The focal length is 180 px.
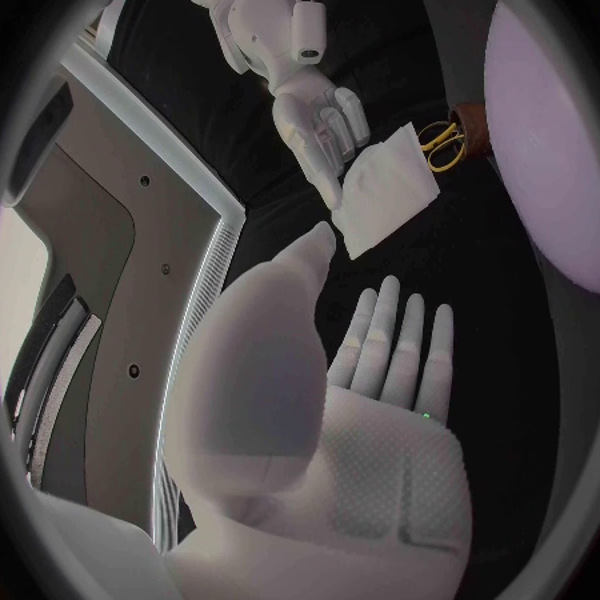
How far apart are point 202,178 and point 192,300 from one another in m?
0.854

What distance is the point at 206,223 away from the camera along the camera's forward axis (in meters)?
1.383

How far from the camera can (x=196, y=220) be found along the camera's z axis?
131.8 cm

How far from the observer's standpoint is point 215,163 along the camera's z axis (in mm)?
1329

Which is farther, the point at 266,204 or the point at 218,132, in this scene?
the point at 266,204

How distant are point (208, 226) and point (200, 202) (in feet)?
0.604

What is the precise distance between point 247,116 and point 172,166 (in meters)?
0.706

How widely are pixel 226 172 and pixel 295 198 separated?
0.740 meters

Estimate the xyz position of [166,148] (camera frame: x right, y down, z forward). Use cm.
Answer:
(-109.0, -97.5, 103.6)

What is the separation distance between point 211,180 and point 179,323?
1.021 meters

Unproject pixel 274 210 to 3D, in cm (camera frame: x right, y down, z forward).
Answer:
(-20.7, -56.7, 135.3)

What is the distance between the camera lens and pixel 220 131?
105.9 centimetres

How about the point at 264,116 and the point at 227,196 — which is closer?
the point at 264,116

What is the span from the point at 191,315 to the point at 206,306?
13.7cm

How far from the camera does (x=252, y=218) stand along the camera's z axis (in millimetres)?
1591

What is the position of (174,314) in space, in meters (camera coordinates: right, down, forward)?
(-0.959, 0.083, 1.188)

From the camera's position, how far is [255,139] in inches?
42.33

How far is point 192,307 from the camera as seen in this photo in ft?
4.277

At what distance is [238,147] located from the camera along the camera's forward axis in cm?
115.6

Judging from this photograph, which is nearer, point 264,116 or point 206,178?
point 264,116

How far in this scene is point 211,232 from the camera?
1427 millimetres
